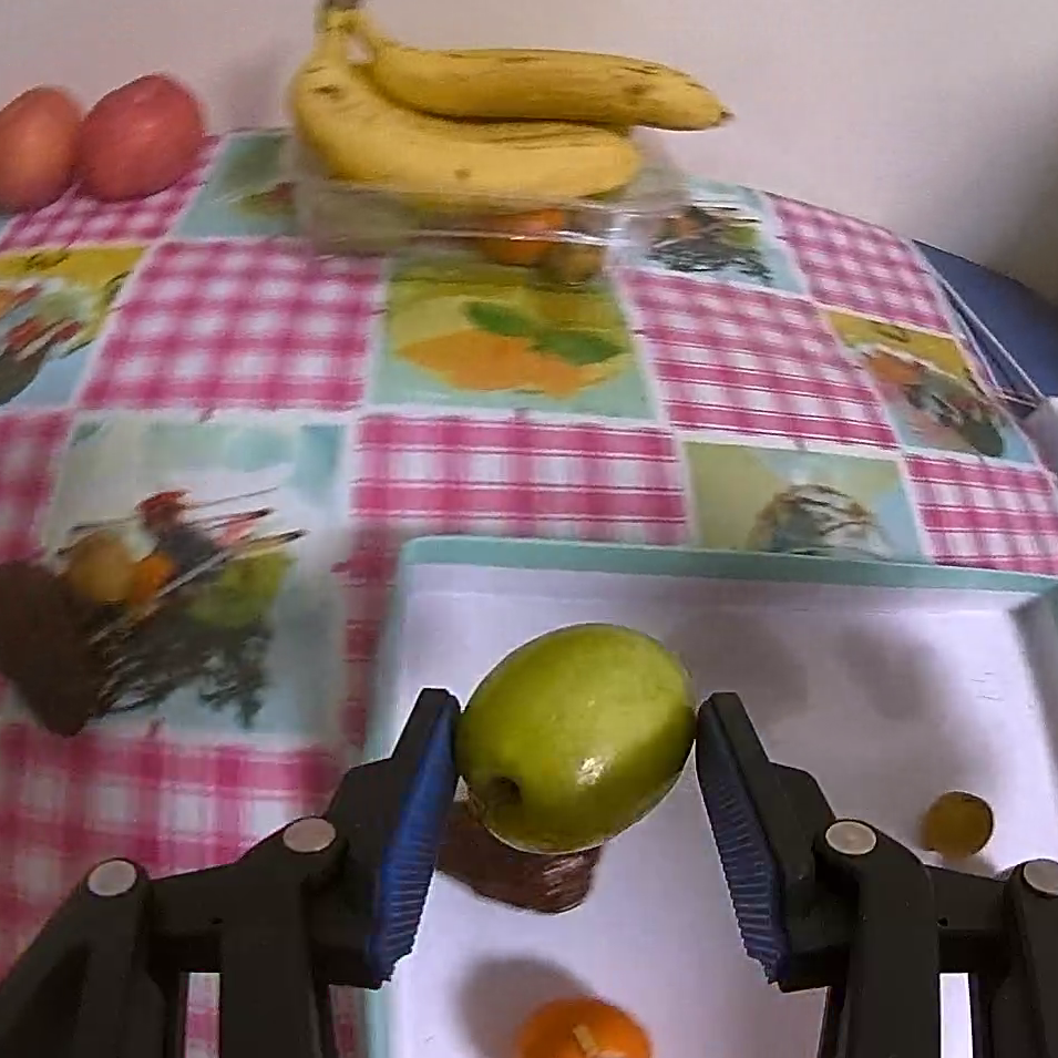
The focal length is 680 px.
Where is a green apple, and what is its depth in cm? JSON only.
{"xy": [574, 764], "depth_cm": 10.0}
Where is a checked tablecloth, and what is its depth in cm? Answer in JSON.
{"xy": [206, 325], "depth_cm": 25.7}
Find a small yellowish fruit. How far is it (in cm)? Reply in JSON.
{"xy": [959, 820], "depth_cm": 19.6}
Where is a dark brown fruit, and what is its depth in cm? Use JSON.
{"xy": [522, 868], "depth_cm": 15.7}
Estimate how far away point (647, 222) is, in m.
0.283
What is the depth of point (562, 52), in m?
0.273
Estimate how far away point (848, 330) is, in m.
0.370
